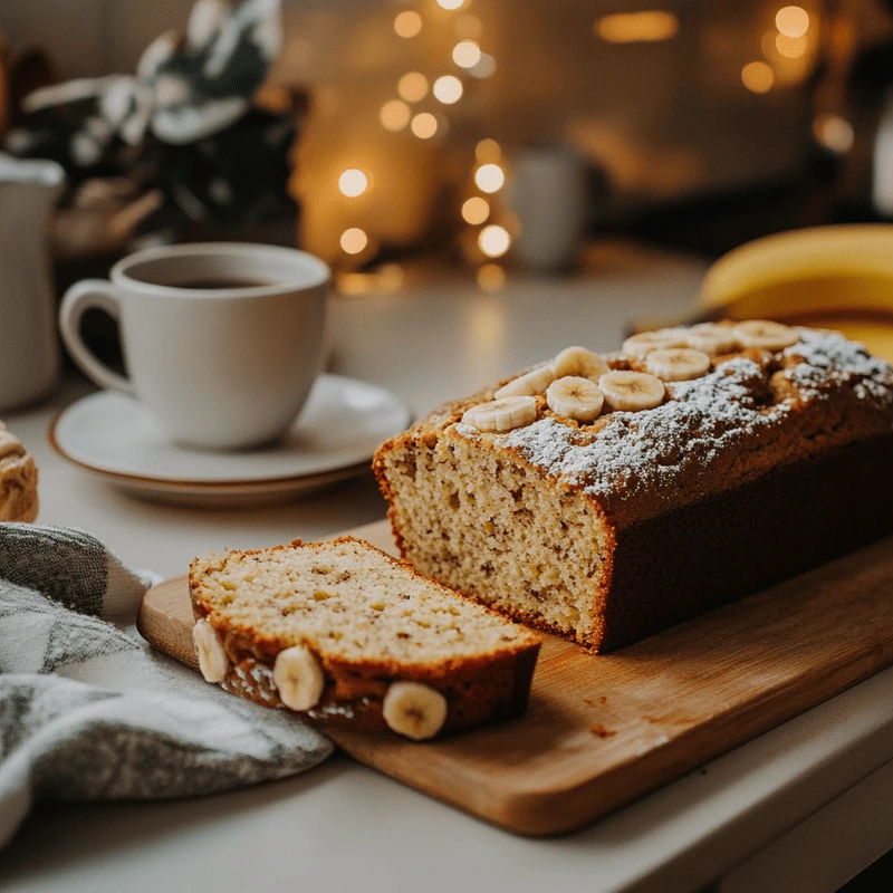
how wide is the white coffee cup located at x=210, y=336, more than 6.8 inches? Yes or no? No
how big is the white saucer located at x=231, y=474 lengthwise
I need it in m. 0.145
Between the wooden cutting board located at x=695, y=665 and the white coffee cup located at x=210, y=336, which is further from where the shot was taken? white coffee cup
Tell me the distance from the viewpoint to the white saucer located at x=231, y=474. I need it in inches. 29.4
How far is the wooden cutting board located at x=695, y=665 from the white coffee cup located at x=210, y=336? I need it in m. 0.244
